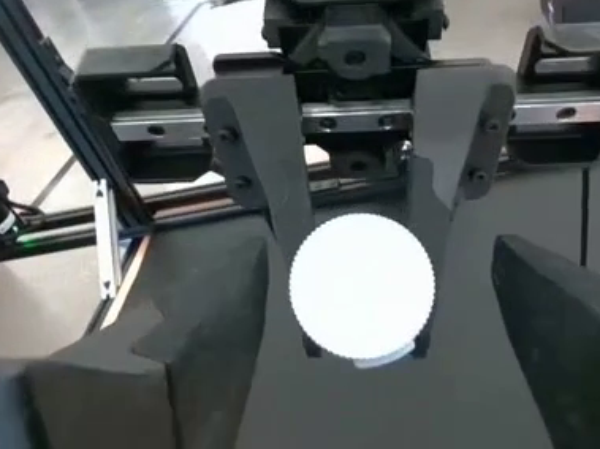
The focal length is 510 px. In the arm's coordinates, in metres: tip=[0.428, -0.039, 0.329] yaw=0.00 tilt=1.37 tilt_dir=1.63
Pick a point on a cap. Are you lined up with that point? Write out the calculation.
Cap: at (361, 286)
Spot straight below the gripper: (379, 253)
Offset right in the image ≈ -0.004 m
Offset up in the image ≈ -0.012 m
Image right, in the arm's axes = (cos(yaw), sin(yaw)) = (cos(0.00), sin(0.00)) = (1.000, 0.000)
Image up, in the arm's axes = (-sin(yaw), cos(yaw)) = (0.000, 1.000)
Move = offset right · image right + offset up · image up = -0.004 · (1.000, 0.000) + (-0.012) · (0.000, 1.000) = (-0.004, -0.012) m
New position = tip + move = (0.428, -0.039) + (-0.004, -0.012) = (0.424, -0.051) m
Distance to move = √((-0.004)² + (-0.012)²) = 0.013 m
Lined up (within 0.02 m)? 0.013 < 0.02, so yes
